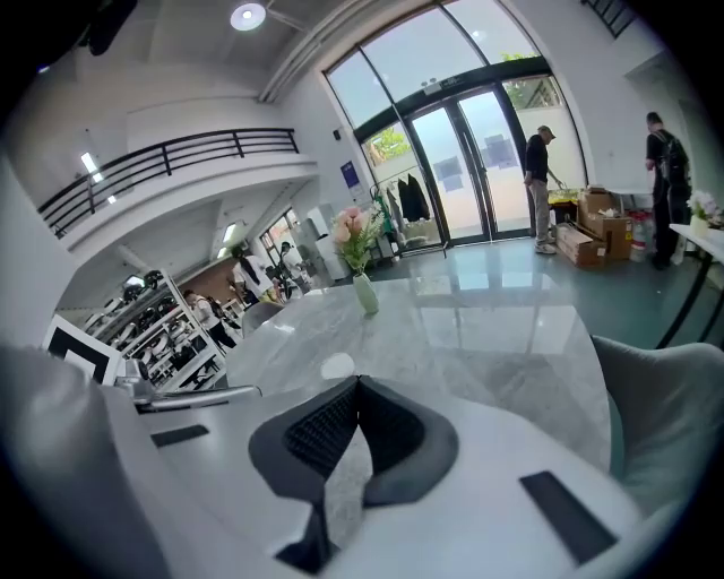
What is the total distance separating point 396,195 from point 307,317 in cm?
276.9

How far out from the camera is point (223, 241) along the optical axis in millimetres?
3714

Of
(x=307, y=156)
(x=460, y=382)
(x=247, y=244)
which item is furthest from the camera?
(x=247, y=244)

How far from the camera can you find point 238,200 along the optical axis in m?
2.834

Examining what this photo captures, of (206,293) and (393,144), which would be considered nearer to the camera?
(393,144)

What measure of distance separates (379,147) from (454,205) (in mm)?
1686

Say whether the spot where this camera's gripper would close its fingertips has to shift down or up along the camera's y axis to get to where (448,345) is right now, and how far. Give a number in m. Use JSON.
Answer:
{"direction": "down", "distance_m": 0.046}

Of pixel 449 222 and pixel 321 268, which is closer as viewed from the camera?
pixel 449 222

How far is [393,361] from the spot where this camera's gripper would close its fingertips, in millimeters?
242

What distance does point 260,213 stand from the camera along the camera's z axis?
4.298 meters

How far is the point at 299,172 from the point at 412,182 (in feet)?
6.957

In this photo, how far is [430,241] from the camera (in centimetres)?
305.7

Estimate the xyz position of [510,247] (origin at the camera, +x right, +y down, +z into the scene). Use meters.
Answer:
(2.175, -0.683, 1.977)

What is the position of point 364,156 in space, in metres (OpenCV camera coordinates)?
(0.066, -2.582, 2.705)

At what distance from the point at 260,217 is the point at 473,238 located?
5.635 m

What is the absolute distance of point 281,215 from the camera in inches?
179.69

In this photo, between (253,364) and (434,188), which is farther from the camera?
(434,188)

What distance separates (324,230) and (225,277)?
13.552 feet

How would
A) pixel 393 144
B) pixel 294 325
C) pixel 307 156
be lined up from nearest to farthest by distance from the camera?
1. pixel 294 325
2. pixel 393 144
3. pixel 307 156

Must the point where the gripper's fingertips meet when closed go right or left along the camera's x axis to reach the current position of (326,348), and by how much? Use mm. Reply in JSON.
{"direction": "left", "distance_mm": 88}

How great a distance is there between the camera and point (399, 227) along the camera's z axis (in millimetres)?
2971

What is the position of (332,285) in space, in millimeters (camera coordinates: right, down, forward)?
(-685, -195, 3955)

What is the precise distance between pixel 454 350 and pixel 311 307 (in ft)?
2.131

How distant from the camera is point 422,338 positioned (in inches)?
13.64

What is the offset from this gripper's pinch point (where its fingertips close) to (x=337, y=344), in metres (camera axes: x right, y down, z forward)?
(-0.056, 0.083, 0.341)

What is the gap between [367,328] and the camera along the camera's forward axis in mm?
461

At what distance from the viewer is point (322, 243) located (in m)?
3.475
